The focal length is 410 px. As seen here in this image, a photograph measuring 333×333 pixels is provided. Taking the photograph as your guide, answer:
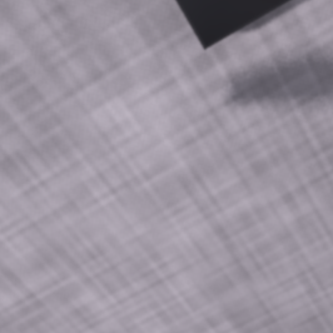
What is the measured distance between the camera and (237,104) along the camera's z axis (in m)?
0.182

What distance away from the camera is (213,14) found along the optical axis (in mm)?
133

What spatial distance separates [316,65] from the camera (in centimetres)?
17.1

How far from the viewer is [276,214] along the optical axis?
0.204 meters

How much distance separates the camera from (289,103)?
0.179m

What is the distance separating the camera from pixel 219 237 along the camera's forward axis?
0.212m

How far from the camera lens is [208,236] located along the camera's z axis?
21.2 cm
